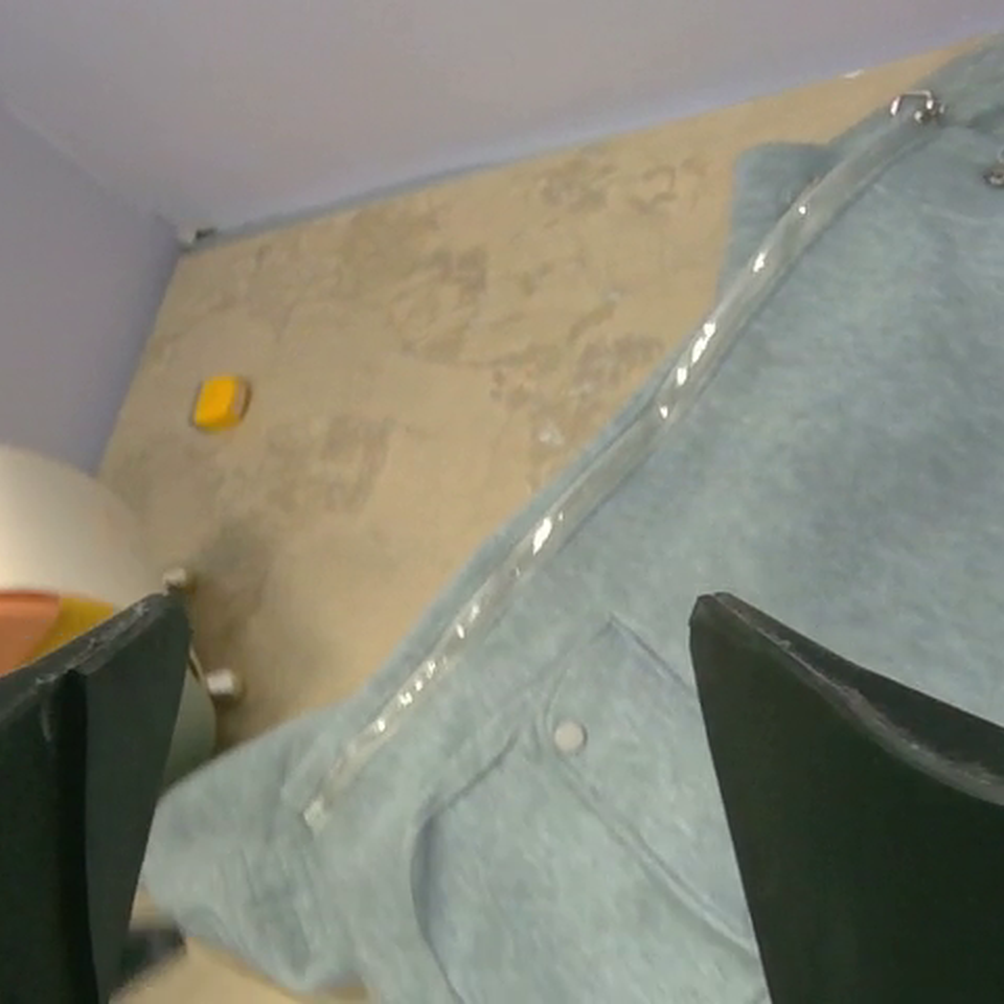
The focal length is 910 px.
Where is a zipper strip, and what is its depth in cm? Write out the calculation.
Position in the image: (915, 109)
Edges: (303, 810), (927, 91)
Size in the image = sqrt((927 - 303)**2 + (810 - 91)**2) = 952 px
Actual size ~ 52.9 cm
Distance = focal length * actual size / size in the image = 910 * 52.9 / 952 = 50.6 cm
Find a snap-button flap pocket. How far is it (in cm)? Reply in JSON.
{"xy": [624, 737], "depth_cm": 42.4}
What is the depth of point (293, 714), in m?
0.626
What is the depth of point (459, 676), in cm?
49.8
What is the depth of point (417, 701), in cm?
50.6
